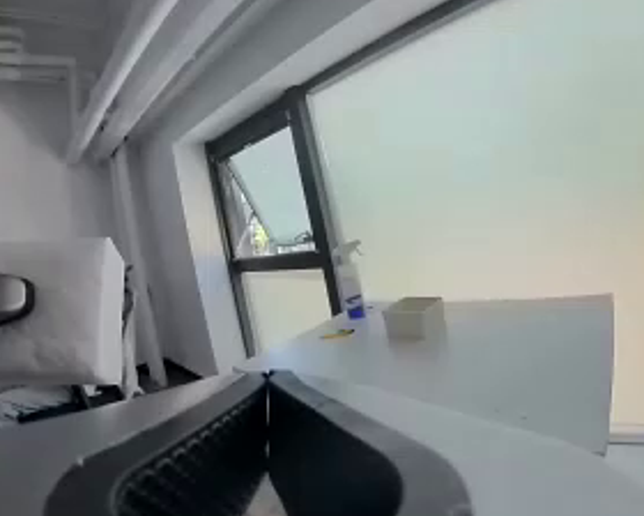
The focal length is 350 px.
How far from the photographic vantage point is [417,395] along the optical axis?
60.5 cm

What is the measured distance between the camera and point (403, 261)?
62.55 inches

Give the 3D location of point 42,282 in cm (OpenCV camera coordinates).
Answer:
(-15.9, 1.9, 16.3)

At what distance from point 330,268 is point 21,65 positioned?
9.662 feet

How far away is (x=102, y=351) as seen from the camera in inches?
6.65

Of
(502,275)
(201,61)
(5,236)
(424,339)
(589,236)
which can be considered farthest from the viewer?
(5,236)

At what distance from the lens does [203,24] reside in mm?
1155

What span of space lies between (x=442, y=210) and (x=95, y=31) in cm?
327.7

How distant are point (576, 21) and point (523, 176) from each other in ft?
1.83

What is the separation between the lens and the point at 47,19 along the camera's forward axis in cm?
195.7

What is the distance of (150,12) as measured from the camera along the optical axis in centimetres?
99.9

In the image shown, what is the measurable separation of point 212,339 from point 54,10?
3.05 m

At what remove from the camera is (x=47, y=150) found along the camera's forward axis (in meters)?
2.33

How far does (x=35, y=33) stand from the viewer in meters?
1.99

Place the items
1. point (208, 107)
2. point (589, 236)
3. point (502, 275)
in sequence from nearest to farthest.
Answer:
1. point (589, 236)
2. point (502, 275)
3. point (208, 107)

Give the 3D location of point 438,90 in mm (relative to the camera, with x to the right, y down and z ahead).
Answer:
(481, -652, 1278)

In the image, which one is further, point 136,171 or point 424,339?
point 136,171

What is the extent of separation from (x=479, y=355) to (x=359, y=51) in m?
1.29

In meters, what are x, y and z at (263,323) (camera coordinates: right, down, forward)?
(-0.409, 0.471, 2.445)

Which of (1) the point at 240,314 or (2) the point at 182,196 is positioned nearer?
(2) the point at 182,196

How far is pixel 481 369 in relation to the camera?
64.1cm

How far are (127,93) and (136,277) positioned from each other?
1518 millimetres

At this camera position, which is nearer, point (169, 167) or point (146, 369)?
point (169, 167)
